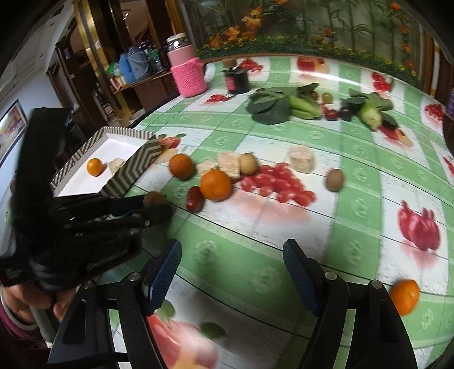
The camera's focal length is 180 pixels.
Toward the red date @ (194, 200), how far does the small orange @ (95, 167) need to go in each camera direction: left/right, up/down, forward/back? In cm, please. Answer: 21.0 right, 5.6 down, 7.4 back
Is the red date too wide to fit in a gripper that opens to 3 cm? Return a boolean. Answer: False
